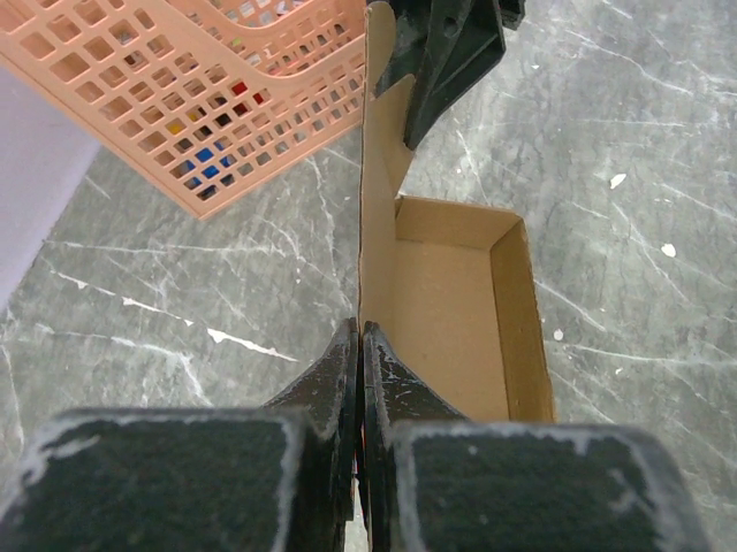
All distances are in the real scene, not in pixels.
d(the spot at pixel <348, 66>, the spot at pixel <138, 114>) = 0.182 metres
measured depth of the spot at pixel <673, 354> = 0.314 metres
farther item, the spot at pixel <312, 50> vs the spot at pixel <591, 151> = the spot at pixel <312, 50>
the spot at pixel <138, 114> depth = 0.353 metres
